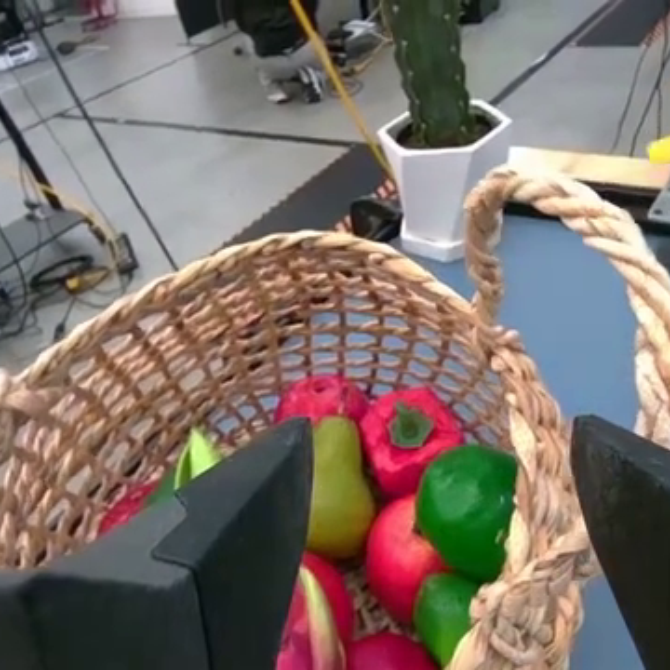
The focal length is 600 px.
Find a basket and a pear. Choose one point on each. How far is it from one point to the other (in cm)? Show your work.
Basket: pixel (300, 304), depth ≈ 40.5 cm
Pear: pixel (341, 499), depth ≈ 37.9 cm
Offset in the image plane ≈ 12.8 cm
Depth offset = 40.5 - 37.9 = 2.6 cm
Distance = √(offset in the image plane² + depth offset²) = √(12.8² + 2.6²) = 13.1 cm
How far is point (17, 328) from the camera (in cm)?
240.7
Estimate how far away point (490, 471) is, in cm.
31.7
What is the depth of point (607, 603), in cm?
37.7
